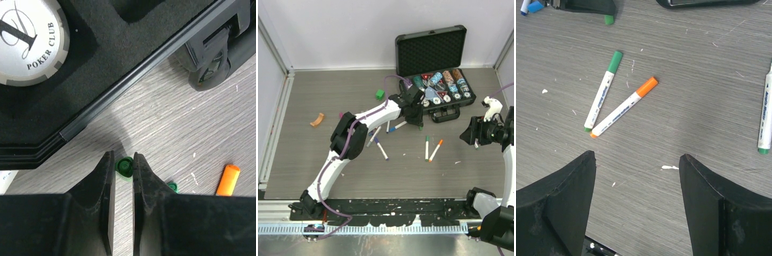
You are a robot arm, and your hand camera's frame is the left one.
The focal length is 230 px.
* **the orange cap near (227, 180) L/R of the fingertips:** Right.
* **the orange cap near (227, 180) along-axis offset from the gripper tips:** 1.7 centimetres.
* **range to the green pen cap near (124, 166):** 15.9 centimetres.
